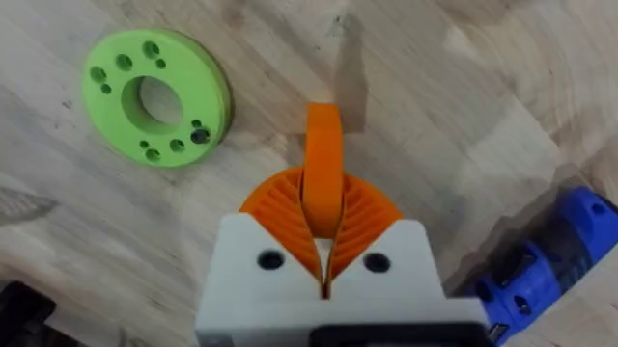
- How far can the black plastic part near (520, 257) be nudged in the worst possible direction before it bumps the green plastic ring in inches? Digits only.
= 8.6
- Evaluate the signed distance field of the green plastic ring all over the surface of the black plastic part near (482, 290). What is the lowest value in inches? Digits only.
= 8.6
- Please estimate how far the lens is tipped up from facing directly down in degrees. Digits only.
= 29
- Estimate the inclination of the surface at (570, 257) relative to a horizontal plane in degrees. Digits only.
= 19
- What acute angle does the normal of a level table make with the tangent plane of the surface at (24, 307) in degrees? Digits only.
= 23
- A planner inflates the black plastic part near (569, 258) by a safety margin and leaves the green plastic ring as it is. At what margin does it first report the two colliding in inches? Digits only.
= 8.8
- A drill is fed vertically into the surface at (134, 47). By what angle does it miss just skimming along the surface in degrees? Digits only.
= 86
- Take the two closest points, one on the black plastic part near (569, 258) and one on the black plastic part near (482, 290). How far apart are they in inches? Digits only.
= 1.7
